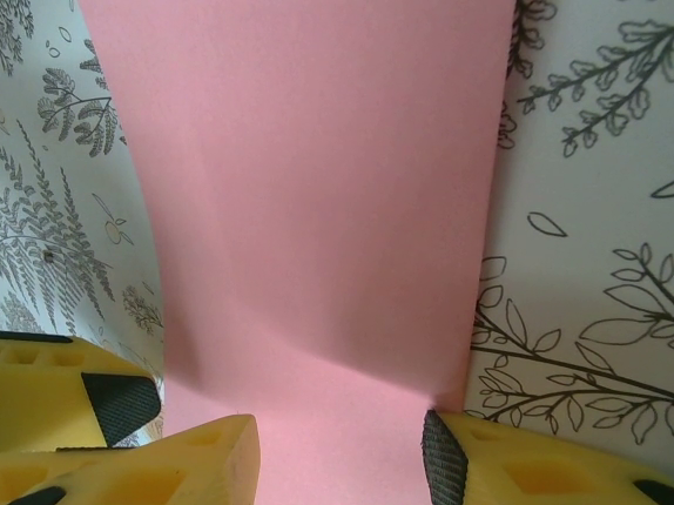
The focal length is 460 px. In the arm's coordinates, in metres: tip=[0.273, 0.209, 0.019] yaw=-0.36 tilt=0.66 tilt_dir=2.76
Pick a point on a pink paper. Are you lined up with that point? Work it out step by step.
Pink paper: at (310, 118)
Going straight down, the gripper lands at: (374, 404)
Offset right in the picture ~ -0.014 m
Offset up in the picture ~ 0.060 m
Picture right, in the arm's axes = (cos(yaw), sin(yaw)) = (cos(-0.36), sin(-0.36)) = (0.936, -0.352)
Picture up, in the arm's axes = (-sin(yaw), cos(yaw)) = (0.352, 0.936)
Move = offset right * picture right + offset up * picture up = -0.014 * (0.936, -0.352) + 0.060 * (0.352, 0.936) = (0.008, 0.061) m
Target = tip + move = (0.273, 0.209) + (0.008, 0.061) = (0.281, 0.270) m
Distance to move = sqrt(0.008**2 + 0.061**2) = 0.062 m
Lined up (within 0.02 m)? 0.062 >= 0.02, so no
